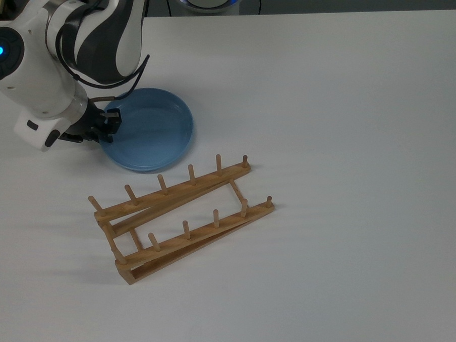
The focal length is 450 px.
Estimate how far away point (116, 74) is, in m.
0.66
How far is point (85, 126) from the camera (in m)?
0.79
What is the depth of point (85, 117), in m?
0.78
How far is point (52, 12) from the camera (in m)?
0.64
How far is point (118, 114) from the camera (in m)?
0.85
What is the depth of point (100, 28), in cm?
62.4
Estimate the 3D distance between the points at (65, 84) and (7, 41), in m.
0.11
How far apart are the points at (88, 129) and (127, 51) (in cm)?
21.9
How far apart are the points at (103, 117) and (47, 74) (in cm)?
20.0
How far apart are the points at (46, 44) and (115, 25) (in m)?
0.11
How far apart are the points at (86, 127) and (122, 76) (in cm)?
17.4
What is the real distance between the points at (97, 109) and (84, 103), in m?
0.07
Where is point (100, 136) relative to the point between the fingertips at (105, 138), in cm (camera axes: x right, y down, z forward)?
-0.8, -0.4, -0.9
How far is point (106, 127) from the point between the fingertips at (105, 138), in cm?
5.7
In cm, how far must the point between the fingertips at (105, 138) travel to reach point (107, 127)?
5.8
